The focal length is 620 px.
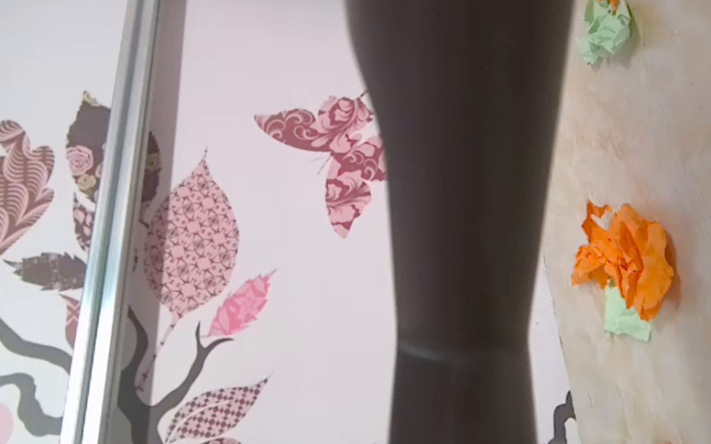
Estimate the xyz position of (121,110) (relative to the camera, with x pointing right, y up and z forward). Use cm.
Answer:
(-23.8, 11.5, 68.6)

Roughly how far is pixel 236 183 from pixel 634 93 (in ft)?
1.449

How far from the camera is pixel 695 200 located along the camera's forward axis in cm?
34.5

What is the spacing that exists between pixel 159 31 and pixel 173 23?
2.1 cm

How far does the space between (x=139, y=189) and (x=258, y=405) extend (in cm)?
23.7

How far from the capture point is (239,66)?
0.764m

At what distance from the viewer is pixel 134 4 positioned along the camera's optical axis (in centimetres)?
74.1

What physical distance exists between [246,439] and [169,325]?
12.6cm

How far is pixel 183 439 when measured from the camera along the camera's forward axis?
59.9cm

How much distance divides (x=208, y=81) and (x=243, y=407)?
352mm

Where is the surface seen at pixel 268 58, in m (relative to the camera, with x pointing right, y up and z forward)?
(-0.102, 0.194, 0.772)

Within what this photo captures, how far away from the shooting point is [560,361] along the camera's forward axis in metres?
0.611

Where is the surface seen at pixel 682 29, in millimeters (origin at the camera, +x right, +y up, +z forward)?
(202, 111, 342)

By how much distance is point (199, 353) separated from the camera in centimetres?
63.0

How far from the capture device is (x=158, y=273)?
659 mm

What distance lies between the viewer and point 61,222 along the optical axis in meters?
0.668

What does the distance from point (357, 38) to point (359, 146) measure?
26.74 inches

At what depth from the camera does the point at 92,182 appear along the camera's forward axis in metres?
0.687
